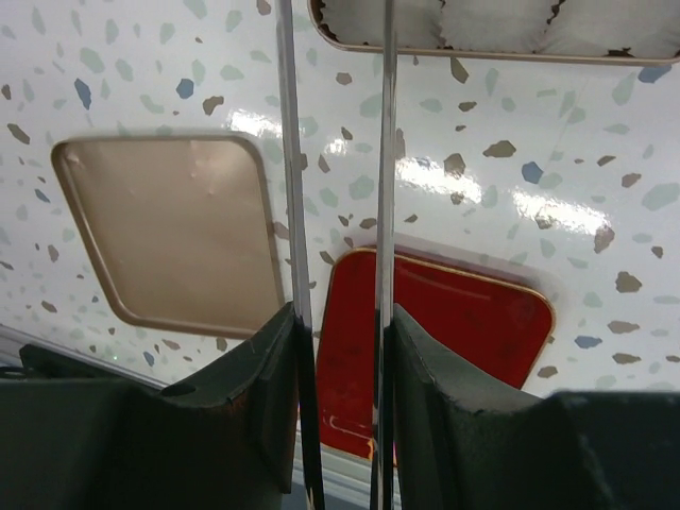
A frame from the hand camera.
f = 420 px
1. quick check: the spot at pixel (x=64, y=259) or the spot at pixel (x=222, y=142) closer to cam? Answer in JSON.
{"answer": "spot at pixel (x=222, y=142)"}
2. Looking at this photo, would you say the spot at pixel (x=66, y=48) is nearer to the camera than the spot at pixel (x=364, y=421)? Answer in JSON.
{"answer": true}
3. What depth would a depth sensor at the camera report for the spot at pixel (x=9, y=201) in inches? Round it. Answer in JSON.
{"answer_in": 15}
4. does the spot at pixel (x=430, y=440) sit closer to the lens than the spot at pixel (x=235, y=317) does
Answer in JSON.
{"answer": true}
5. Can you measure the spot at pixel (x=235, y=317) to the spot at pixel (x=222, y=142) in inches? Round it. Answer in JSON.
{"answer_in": 6}
